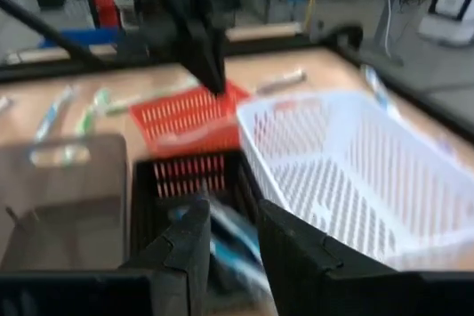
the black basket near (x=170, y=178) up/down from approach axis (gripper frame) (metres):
0.068 down
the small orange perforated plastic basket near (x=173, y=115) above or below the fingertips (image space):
above
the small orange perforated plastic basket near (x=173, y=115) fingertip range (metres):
0.294
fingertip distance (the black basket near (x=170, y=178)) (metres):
0.200
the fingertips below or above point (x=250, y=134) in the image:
below
